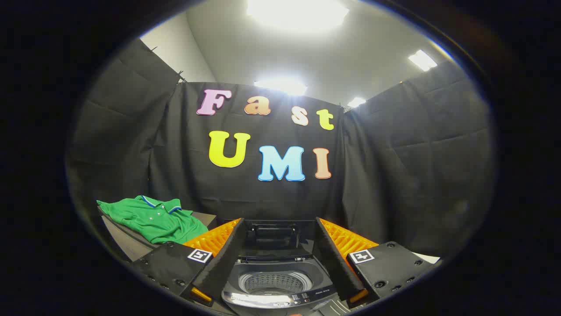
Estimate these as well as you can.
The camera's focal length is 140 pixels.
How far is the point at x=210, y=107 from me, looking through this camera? ~102.1 centimetres
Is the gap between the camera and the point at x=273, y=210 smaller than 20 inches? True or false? false
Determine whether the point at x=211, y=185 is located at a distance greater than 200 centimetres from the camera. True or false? false
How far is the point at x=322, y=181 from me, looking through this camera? ~116.0 centimetres
